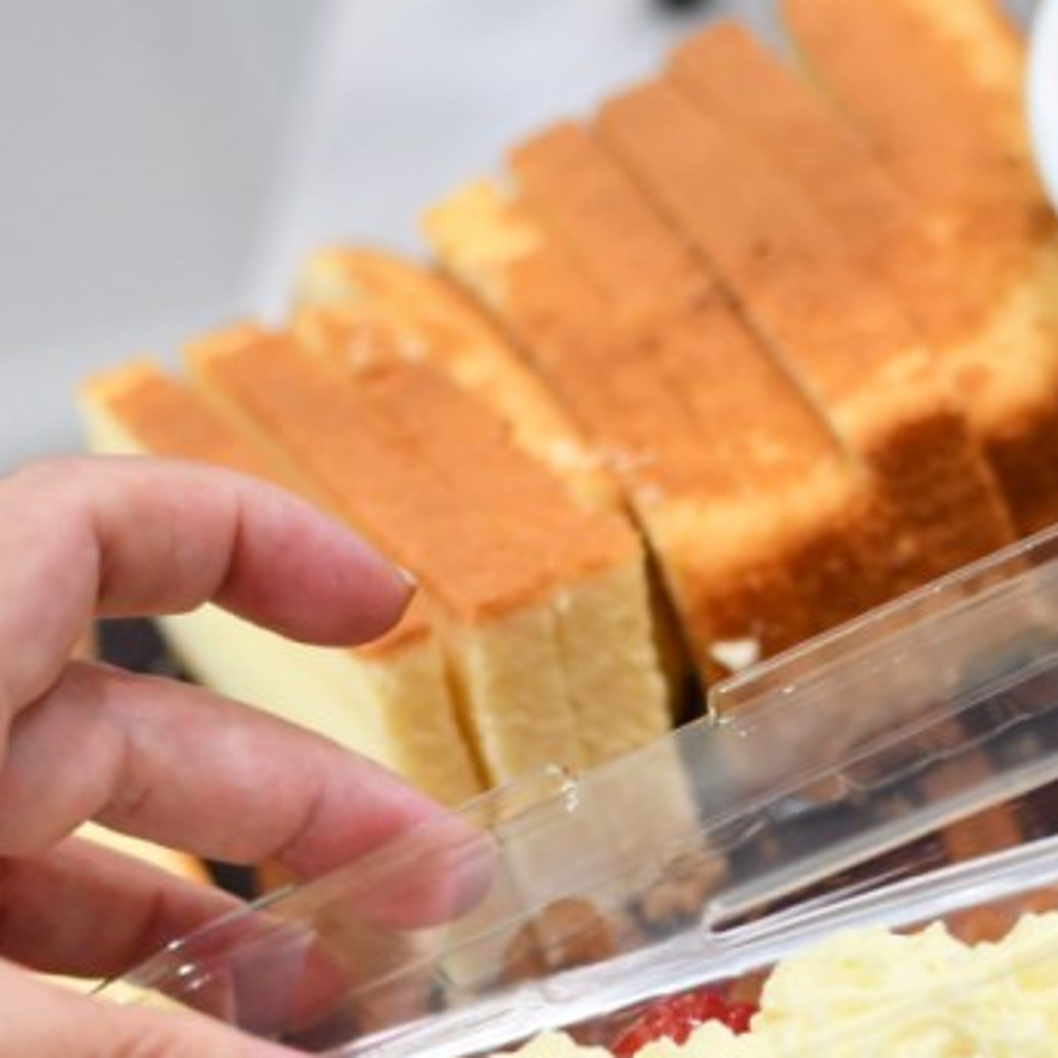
- depth separation the clear plastic lid at (x=822, y=835) to the pound cake slice at (x=665, y=413): 10.7 centimetres.
- farther from viewpoint point (x=761, y=755) vs point (x=385, y=484): Point (x=385, y=484).
- depth reading for point (x=835, y=370): 61.9 centimetres.
